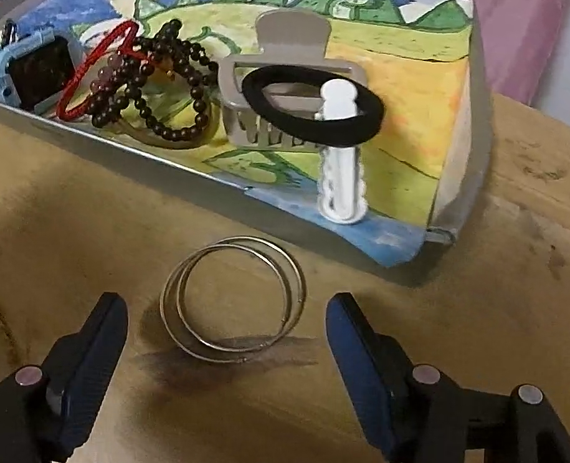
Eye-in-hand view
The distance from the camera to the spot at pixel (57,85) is 17cm.
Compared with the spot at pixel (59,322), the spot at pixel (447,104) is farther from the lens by 5cm.
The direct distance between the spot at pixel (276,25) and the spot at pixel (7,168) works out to 16cm.
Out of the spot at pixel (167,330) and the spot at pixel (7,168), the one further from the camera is the spot at pixel (7,168).
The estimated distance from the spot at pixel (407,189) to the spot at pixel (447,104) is 6cm.
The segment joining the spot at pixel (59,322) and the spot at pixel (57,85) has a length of 13cm.
